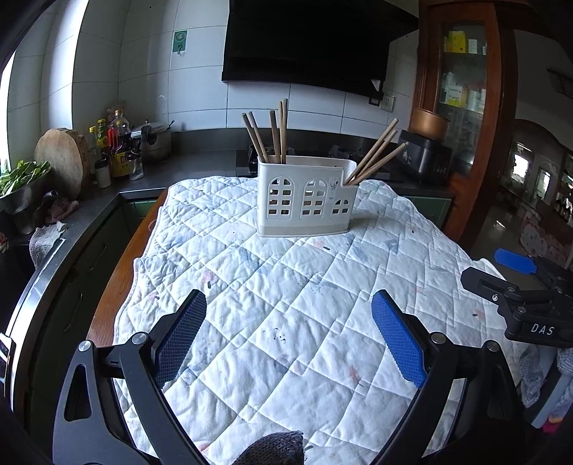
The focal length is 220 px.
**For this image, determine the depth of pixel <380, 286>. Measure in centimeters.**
Somewhere near 32.9 cm.

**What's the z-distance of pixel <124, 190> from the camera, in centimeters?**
Roughly 61.5 cm.

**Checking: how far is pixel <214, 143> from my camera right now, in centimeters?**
Close to 105.8 cm.

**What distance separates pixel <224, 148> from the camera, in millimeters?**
Approximately 1087 mm.

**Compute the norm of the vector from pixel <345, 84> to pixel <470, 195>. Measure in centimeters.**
approx 89.8 cm

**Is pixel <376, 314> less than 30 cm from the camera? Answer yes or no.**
yes

